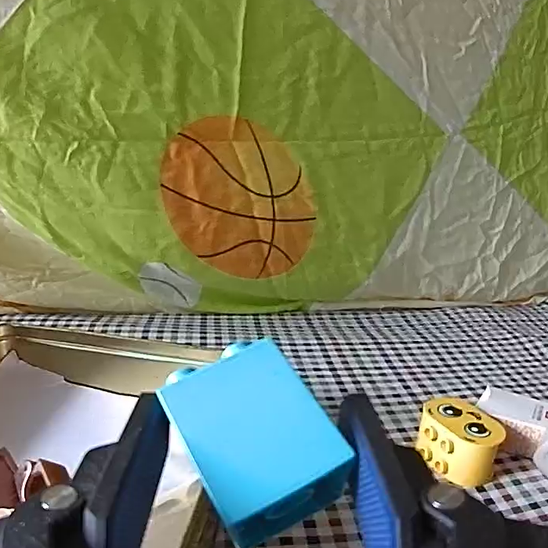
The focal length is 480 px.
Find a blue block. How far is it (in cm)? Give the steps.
Position in the image: (272, 458)
Endpoints: (197, 469), (317, 403)
Span in the image = √((317 − 197)² + (469 − 403)²) = 137 px
Physical span ≈ 3.0 cm
Distance = focal length × physical span / span in the image = 480 × 3.0 / 137 = 10.5 cm
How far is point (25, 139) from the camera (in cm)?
40.1
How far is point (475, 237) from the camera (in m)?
0.53
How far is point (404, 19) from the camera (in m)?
0.44
